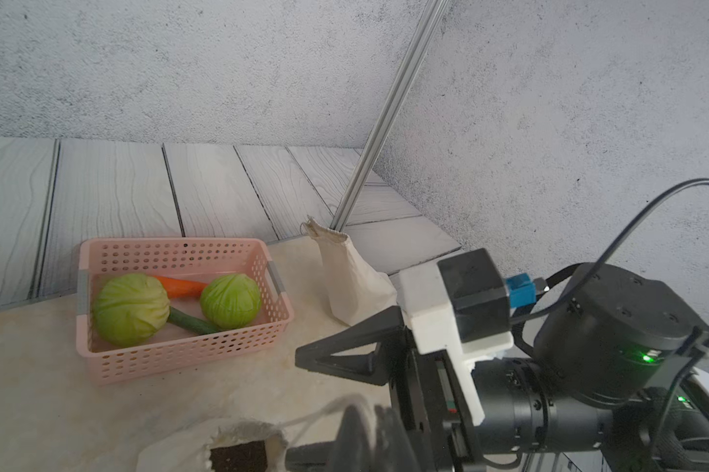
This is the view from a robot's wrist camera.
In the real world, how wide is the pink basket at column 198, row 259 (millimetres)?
209 millimetres
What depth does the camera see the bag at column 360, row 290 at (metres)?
0.565 metres
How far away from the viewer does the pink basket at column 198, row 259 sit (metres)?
0.621 metres
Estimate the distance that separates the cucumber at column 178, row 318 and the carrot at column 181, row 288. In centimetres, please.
6.5 centimetres
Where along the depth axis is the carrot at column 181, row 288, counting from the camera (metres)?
0.580 metres
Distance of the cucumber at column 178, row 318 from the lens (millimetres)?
532 millimetres
